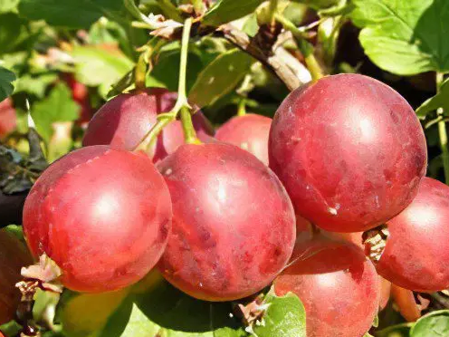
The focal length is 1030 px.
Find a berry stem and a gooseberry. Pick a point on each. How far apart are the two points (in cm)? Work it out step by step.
Berry stem: at (179, 102), depth ≈ 15.4 cm
Gooseberry: at (347, 152), depth ≈ 13.9 cm
Gap in the image plane ≈ 2.5 cm
Depth gap = 15.4 − 13.9 = 1.5 cm
Distance = √(gap in the image plane² + depth gap²) = √(2.5² + 1.5²) = 2.9 cm
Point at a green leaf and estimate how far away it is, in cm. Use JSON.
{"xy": [220, 77], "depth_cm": 18.4}
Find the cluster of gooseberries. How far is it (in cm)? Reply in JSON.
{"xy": [259, 205], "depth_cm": 13.8}
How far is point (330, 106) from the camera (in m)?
0.143
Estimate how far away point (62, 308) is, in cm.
16.2
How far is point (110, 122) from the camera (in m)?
0.161
